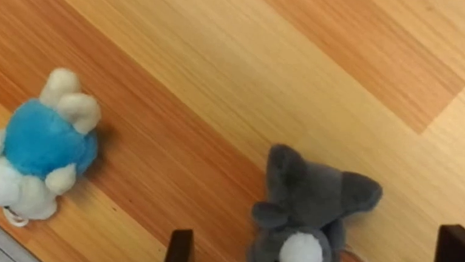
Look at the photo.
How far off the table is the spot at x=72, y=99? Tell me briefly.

The spot at x=72, y=99 is 3.7 cm above the table.

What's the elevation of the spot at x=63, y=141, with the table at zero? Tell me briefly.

Measured up from the table, the spot at x=63, y=141 is at 3.1 cm.

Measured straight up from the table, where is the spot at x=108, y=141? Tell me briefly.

Relative to the table, the height of the spot at x=108, y=141 is 0.0 cm.

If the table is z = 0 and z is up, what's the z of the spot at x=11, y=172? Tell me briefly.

Measured up from the table, the spot at x=11, y=172 is at 3.5 cm.

